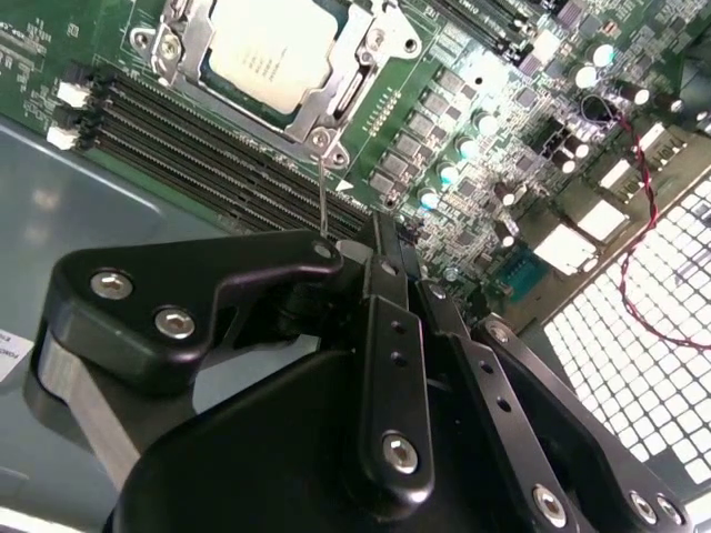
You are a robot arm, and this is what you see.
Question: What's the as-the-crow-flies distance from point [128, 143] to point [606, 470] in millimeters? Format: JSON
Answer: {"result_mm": 212}

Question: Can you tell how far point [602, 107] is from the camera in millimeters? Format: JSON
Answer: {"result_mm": 176}

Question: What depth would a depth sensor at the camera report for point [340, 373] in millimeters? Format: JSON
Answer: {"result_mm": 83}

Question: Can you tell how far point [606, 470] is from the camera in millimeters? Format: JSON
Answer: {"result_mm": 83}

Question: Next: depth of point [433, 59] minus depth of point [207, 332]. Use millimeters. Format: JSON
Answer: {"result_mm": 108}

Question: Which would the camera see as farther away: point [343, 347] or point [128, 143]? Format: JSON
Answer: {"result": "point [128, 143]"}

